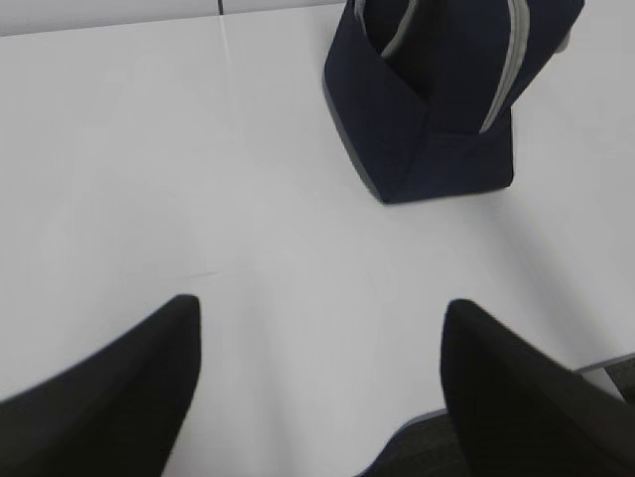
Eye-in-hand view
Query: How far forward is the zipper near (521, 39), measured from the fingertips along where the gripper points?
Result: 287 mm
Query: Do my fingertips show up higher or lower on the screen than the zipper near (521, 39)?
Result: lower
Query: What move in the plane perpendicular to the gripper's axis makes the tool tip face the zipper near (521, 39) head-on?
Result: right by 146 mm / up by 68 mm
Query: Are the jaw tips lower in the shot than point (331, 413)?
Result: no
